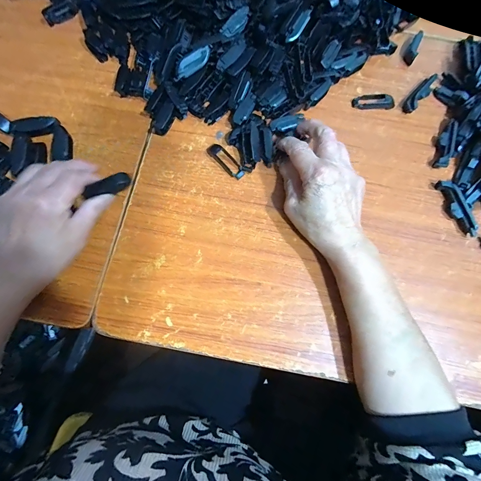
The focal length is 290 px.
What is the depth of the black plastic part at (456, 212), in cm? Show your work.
Endpoints: (438, 181), (476, 235)
Physical size: about 8.1 cm
Size in the image = sqrt((476 - 438)^2 + (235 - 181)^2) = 66 px
Depth = focal length * physical size / size in the image = 290 * 8.1 / 66 = 35.6 cm
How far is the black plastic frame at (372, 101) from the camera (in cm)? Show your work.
Endpoints: (350, 102), (394, 102)
Physical size: about 6.0 cm
Size in the image = 394 - 350 = 44 px
Depth = focal length * physical size / size in the image = 290 * 6.0 / 44 = 39.5 cm
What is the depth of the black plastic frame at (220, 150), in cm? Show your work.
Endpoints: (210, 145), (242, 177)
Physical size: about 5.7 cm
Size in the image = sqrt((242 - 210)^2 + (177 - 145)^2) = 45 px
Depth = focal length * physical size / size in the image = 290 * 5.7 / 45 = 36.7 cm
